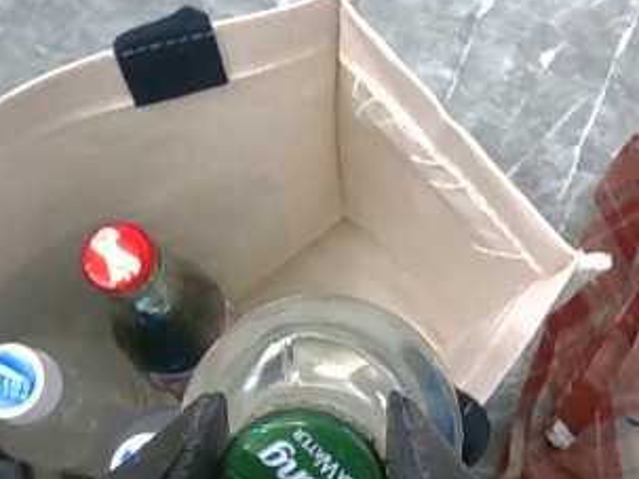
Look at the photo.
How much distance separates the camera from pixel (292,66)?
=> Maybe 33.8 centimeters.
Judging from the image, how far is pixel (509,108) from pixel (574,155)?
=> Around 5.5 centimeters, point to point.
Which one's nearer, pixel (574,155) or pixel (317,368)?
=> Pixel (317,368) is closest.
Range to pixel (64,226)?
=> About 38.5 centimeters from the camera.
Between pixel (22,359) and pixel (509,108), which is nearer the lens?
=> Should be pixel (22,359).
